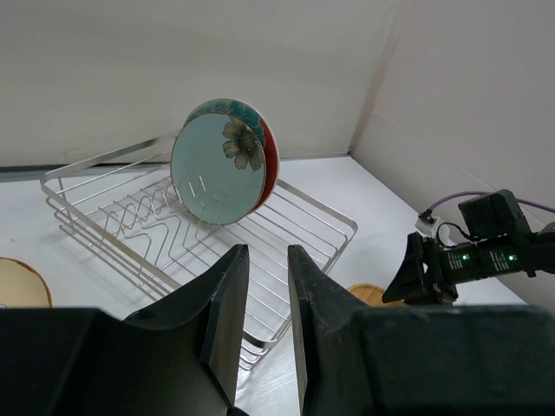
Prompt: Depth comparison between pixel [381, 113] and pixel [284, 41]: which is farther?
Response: pixel [381, 113]

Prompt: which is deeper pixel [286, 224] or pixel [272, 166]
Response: pixel [286, 224]

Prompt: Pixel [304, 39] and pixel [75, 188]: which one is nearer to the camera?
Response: pixel [75, 188]

